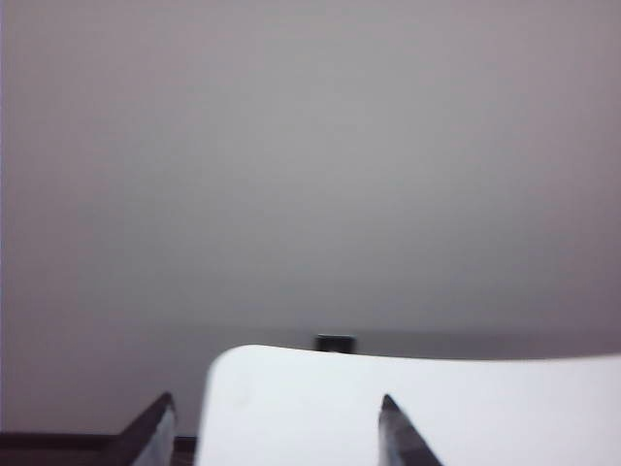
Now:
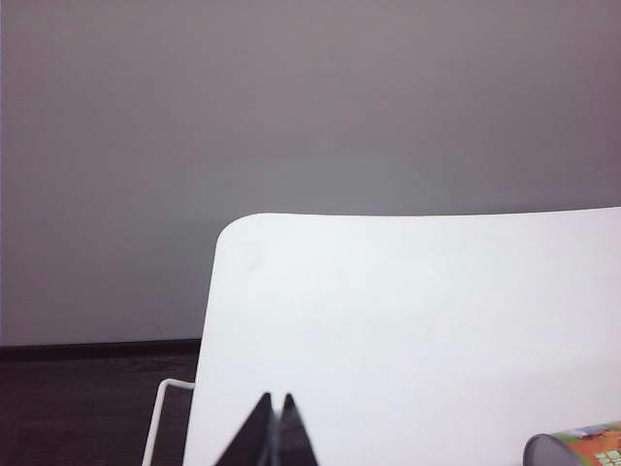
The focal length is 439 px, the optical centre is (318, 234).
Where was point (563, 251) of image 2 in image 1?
[505, 400]
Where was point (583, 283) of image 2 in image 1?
[520, 434]
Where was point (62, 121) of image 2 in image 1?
[67, 231]
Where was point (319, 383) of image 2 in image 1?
out of view
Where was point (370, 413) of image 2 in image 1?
out of view
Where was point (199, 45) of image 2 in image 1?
[202, 178]
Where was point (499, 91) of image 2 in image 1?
[459, 230]
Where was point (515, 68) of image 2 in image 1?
[473, 213]
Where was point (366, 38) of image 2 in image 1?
[346, 182]
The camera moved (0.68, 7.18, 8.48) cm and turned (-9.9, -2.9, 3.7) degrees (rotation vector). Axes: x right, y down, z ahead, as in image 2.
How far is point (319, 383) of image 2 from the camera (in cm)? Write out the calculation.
Same point in image 1: out of view, so can't triangulate
Estimated depth ≈ 34.3 cm
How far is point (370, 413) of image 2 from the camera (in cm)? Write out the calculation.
Same point in image 1: out of view, so can't triangulate
Estimated depth ≈ 32.4 cm
